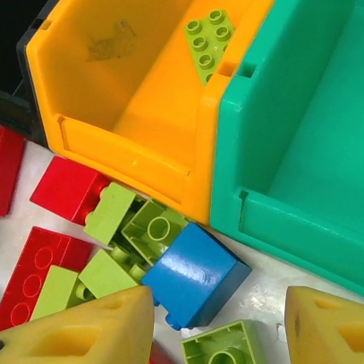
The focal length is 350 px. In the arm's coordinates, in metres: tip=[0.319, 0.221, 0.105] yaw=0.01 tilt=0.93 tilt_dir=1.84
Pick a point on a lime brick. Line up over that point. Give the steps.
Lime brick: at (226, 359)
Where the gripper would land: (279, 318)
Gap right in the picture ≈ -0.024 m
Gap up in the picture ≈ -0.019 m
Picture right, in the arm's axes = (cos(yaw), sin(yaw)) = (cos(0.01), sin(0.01)) = (1.000, 0.010)
Picture up, in the arm's axes = (-sin(yaw), cos(yaw)) = (-0.010, 1.000)
Move = gap right × picture right + gap up × picture up = -0.024 × (1.000, 0.010) + (-0.019) × (-0.010, 1.000) = (-0.024, -0.019) m
New position = tip + move = (0.319, 0.221) + (-0.024, -0.019) = (0.295, 0.202) m
Length of the move = √((-0.024)² + (-0.019)²) = 0.031 m
Lined up before the move (within 0.02 m)? 0.031 ≥ 0.02, so no
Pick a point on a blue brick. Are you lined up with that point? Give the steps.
Blue brick: at (195, 275)
Where the gripper would land: (279, 318)
Gap right in the picture ≈ -0.033 m
Gap up in the picture ≈ 0.017 m
Picture right, in the arm's axes = (cos(yaw), sin(yaw)) = (cos(0.01), sin(0.01)) = (1.000, 0.010)
Picture up, in the arm's axes = (-sin(yaw), cos(yaw)) = (-0.010, 1.000)
Move = gap right × picture right + gap up × picture up = -0.033 × (1.000, 0.010) + 0.017 × (-0.010, 1.000) = (-0.033, 0.017) m
New position = tip + move = (0.319, 0.221) + (-0.033, 0.017) = (0.286, 0.238) m
Length of the move = √((-0.033)² + 0.017²) = 0.037 m
Lined up (within 0.02 m)? 0.037 ≥ 0.02, so no
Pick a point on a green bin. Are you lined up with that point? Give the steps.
Green bin: at (324, 158)
Where the gripper would land: (279, 318)
Gap right in the picture ≈ 0.033 m
Gap up in the picture ≈ 0.080 m
Picture right, in the arm's axes = (cos(yaw), sin(yaw)) = (cos(0.01), sin(0.01)) = (1.000, 0.010)
Picture up, in the arm's axes = (-sin(yaw), cos(yaw)) = (-0.010, 1.000)
Move = gap right × picture right + gap up × picture up = 0.033 × (1.000, 0.010) + 0.080 × (-0.010, 1.000) = (0.032, 0.080) m
New position = tip + move = (0.319, 0.221) + (0.032, 0.080) = (0.351, 0.301) m
Length of the move = √(0.032² + 0.080²) = 0.086 m
Lined up (within 0.02 m)? 0.086 ≥ 0.02, so no
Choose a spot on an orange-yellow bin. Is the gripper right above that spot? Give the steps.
Orange-yellow bin: at (138, 105)
Where the gripper would land: (279, 318)
Gap right in the picture ≈ -0.088 m
Gap up in the picture ≈ 0.140 m
Picture right, in the arm's axes = (cos(yaw), sin(yaw)) = (cos(0.01), sin(0.01)) = (1.000, 0.010)
Picture up, in the arm's axes = (-sin(yaw), cos(yaw)) = (-0.010, 1.000)
Move = gap right × picture right + gap up × picture up = -0.088 × (1.000, 0.010) + 0.140 × (-0.010, 1.000) = (-0.089, 0.139) m
New position = tip + move = (0.319, 0.221) + (-0.089, 0.139) = (0.230, 0.360) m
Length of the move = √((-0.089)² + 0.139²) = 0.165 m
Lined up (within 0.02 m)? 0.165 ≥ 0.02, so no
